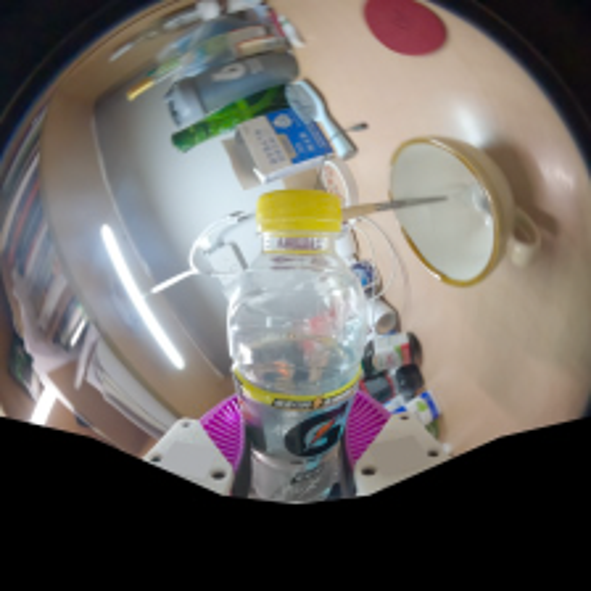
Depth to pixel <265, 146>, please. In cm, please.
About 32.5 centimeters.
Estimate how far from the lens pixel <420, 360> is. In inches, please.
Close to 14.5 inches.
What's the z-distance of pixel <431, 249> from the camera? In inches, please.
Around 5.8 inches.
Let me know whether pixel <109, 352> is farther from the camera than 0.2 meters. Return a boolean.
True
